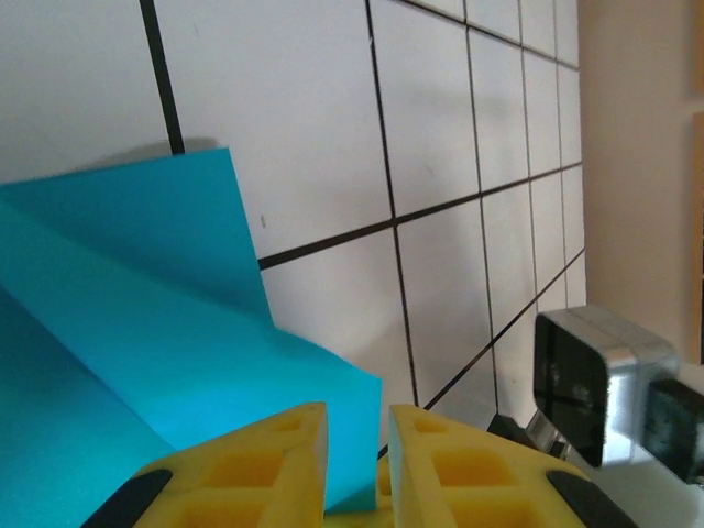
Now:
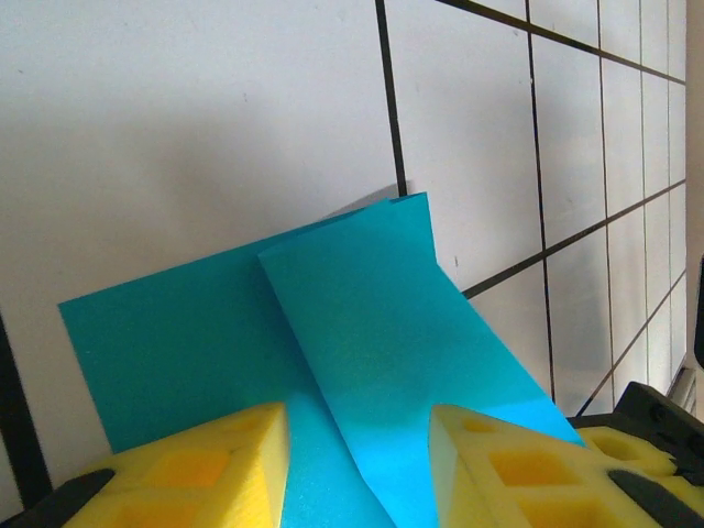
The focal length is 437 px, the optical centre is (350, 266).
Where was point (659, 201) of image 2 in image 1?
[549, 181]
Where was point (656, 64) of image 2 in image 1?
[540, 43]
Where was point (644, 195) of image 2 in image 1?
[529, 172]
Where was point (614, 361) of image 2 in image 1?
[494, 334]
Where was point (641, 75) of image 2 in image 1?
[522, 55]
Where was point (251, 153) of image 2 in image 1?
out of view
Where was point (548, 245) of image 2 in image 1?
[399, 214]
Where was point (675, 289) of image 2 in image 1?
[572, 267]
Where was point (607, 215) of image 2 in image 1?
[481, 187]
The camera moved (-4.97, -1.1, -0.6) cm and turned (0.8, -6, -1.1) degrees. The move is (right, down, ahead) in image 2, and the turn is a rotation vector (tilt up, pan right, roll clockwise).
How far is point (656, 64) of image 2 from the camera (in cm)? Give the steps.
Same point in image 1: (540, 43)
Lens distortion: small
With the camera's turn undone = (540, 43) rotated by (-0.8, 6, 1.1) degrees = (600, 43)
Parallax in x = 600 - 656 = -56 px
Pixels from centre = 600 - 350 = 250 px
Depth = (focal length × move right - pixels from centre × move ahead) / parallax = (437 × (-4.97) - 250 × (-0.6)) / (-56) = (-2171.89 - (-150)) / (-56) = -2021.89 / (-56) = 36.1 cm
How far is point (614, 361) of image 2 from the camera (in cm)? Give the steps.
Same point in image 1: (494, 334)
Lens distortion: small
With the camera's turn undone = (494, 334) rotated by (-0.8, 6, 1.1) degrees = (546, 347)
Parallax in x = 546 - 614 = -68 px
Pixels from centre = 546 - 350 = 196 px
Depth = (focal length × move right - pixels from centre × move ahead) / parallax = (437 × (-4.97) - 196 × (-0.6)) / (-68) = (-2171.89 - (-117.6)) / (-68) = -2054.29 / (-68) = 30.2 cm
